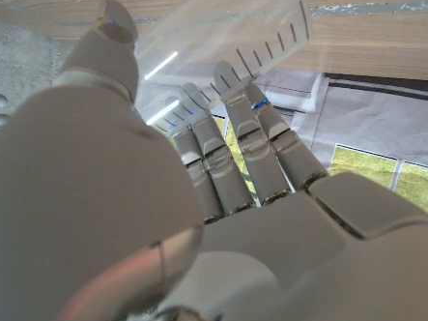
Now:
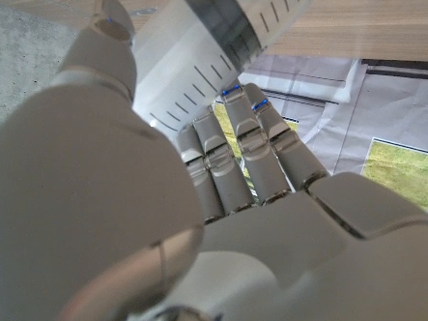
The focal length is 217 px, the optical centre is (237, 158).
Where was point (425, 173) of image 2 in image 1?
[380, 174]
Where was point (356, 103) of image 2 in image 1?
[321, 113]
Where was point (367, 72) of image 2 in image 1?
[329, 84]
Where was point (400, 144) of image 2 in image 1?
[359, 149]
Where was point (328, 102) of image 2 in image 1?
[296, 112]
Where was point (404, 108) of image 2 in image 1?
[361, 117]
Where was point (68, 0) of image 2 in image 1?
[34, 6]
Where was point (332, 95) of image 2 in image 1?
[300, 105]
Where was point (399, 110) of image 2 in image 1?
[357, 119]
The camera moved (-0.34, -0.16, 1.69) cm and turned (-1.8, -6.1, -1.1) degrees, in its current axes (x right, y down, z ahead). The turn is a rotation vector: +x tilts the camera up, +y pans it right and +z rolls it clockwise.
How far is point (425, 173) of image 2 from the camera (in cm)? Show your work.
In image 1: (380, 174)
Lens distortion: small
Without the rotation = (380, 174) rotated by (1.8, 6.1, 1.1) degrees = (415, 171)
Shift in x = 415 − 425 = -10 px
Pixels from centre = 415 − 237 = 178 px
Depth = (focal length × move right − pixels from centre × move ahead) / shift = (217 × (-0.34) − 178 × 1.69) / (-10) = (-73.78 − 300.82) / (-10) = -374.6 / (-10) = 37.5 cm
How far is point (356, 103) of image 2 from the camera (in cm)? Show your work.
In image 1: (321, 113)
Lens distortion: small, but non-square pixels can throw off triangulation
Depth ≈ 43.0 cm
